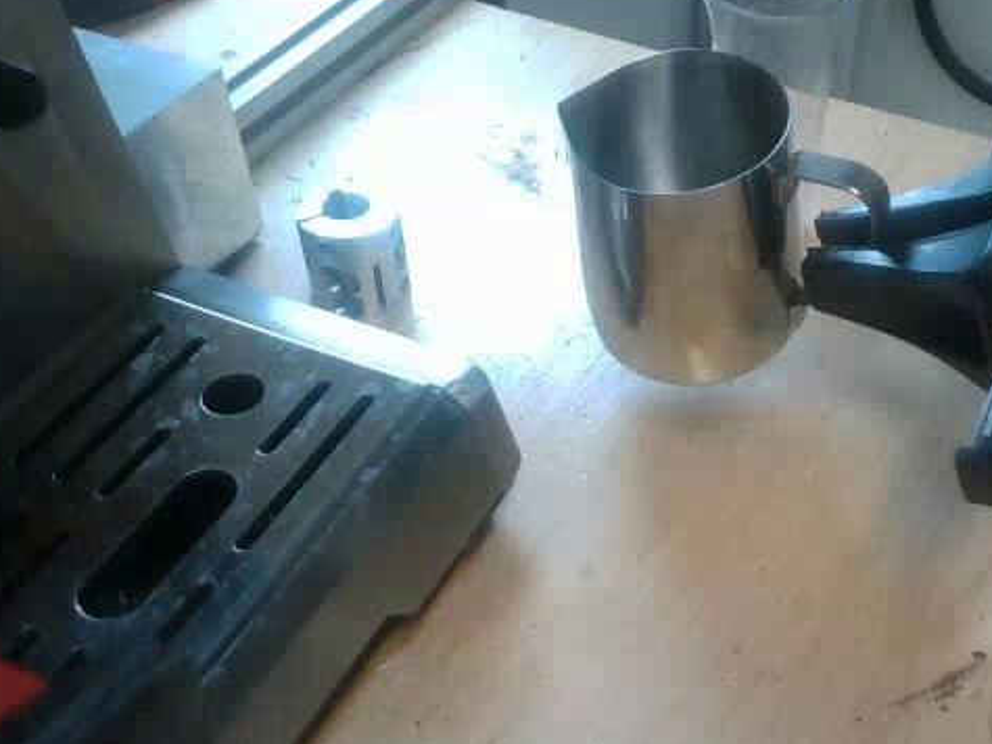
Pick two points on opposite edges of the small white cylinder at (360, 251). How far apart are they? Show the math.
Real size ≈ 3.7 cm
Endpoints: (308, 262), (402, 244)
Size in the image = √((402 − 308)² + (262 − 244)²) = 96 px
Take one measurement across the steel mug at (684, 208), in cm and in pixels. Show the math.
Real size ≈ 11.0 cm
Endpoints: (569, 99), (801, 318)
Size in the image = √((801 − 569)² + (318 − 99)²) = 319 px
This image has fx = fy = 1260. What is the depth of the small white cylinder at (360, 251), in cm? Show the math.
Distance from the camera = focal length × real size ÷ size in the image = 1260 × 3.7 ÷ 96 = 48.6 cm
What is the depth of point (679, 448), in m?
0.465
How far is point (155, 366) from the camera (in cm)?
40.3
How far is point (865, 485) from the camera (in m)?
0.455
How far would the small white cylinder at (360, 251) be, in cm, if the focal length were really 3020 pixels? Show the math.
Distance from the camera = focal length × real size ÷ size in the image = 3020 × 3.7 ÷ 96 = 116.4 cm
